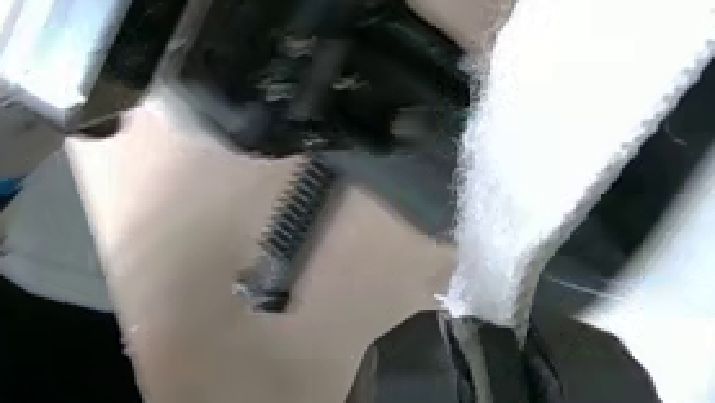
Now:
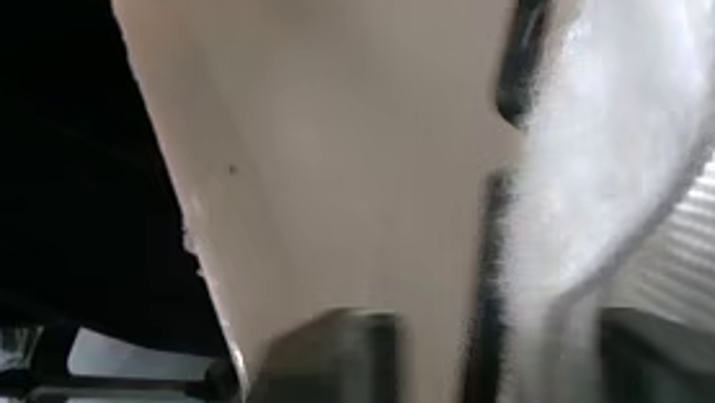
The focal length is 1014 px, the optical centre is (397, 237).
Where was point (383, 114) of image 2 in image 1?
out of view
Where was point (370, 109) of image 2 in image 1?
out of view
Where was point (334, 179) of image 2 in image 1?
out of view
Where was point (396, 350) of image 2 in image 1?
on the gripper
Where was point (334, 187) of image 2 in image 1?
out of view
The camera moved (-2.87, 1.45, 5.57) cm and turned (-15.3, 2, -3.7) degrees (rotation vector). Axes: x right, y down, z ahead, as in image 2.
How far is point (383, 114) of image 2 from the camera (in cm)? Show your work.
In image 1: out of view, so can't triangulate
Depth by eye ≈ 21.1 cm
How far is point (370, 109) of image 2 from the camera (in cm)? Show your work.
In image 1: out of view, so can't triangulate
Depth by eye ≈ 21.5 cm
